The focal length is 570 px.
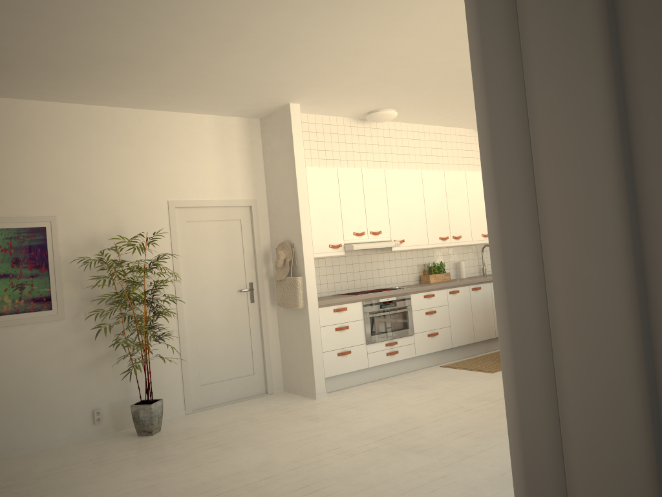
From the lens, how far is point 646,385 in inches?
16.9

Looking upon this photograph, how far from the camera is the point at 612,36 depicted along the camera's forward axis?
0.44 meters

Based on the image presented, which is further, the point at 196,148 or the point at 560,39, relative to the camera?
the point at 196,148

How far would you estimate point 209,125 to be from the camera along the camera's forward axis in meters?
5.78

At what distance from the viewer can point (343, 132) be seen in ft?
20.9

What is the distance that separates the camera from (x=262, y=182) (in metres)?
6.08

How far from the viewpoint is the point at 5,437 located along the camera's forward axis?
454 cm

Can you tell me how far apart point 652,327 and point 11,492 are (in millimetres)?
4347

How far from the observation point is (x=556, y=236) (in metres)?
0.52

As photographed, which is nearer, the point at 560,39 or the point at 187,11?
the point at 560,39

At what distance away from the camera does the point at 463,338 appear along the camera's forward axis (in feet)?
22.6

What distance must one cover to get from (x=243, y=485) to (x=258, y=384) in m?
2.41

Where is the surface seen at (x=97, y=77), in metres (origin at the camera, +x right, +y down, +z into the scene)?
(-1.82, -1.29, 4.46)

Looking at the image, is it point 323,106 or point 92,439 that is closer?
point 92,439

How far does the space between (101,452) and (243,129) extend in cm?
333

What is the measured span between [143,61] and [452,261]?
4866 mm

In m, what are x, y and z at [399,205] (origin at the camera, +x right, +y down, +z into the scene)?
(0.80, -0.46, 6.76)

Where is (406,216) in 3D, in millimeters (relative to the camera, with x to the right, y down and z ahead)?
(894, -330, 6809)

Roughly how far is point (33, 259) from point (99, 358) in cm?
101

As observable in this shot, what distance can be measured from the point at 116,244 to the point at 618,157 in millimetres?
5188

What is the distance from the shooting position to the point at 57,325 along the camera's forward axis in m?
4.82

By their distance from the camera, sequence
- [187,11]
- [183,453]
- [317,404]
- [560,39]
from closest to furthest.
1. [560,39]
2. [187,11]
3. [183,453]
4. [317,404]

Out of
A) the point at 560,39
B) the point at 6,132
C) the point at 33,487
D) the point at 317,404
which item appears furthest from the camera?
the point at 317,404
